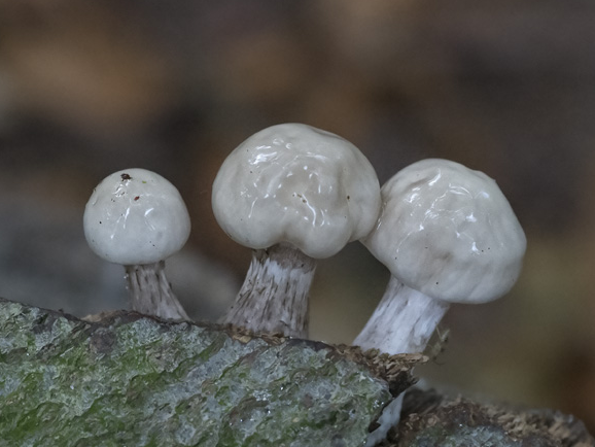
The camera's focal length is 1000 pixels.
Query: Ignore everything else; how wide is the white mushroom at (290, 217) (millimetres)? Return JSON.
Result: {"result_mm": 19}
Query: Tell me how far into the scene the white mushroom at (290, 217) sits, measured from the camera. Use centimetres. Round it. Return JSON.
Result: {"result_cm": 12}
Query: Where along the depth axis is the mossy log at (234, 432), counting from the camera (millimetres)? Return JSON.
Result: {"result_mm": 115}
